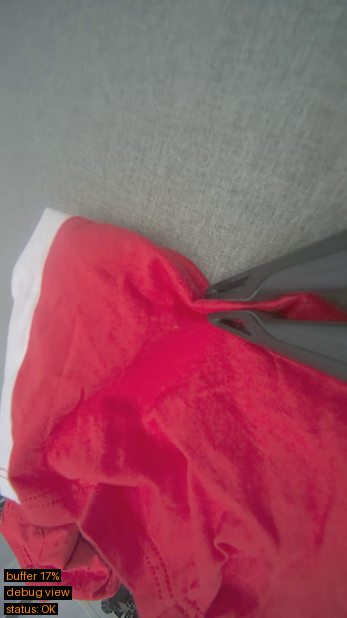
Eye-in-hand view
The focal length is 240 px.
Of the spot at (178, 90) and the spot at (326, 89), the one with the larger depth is the spot at (178, 90).
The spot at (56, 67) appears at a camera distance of 11.3 centimetres.
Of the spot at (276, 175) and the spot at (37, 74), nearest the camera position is the spot at (276, 175).
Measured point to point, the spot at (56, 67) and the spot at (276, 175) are 12.9 centimetres apart.
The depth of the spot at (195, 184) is 9.3 centimetres.
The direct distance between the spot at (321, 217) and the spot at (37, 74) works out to 16.7 centimetres.
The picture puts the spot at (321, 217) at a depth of 7.6 centimetres.
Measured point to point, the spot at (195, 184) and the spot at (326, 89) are 4.9 centimetres apart.
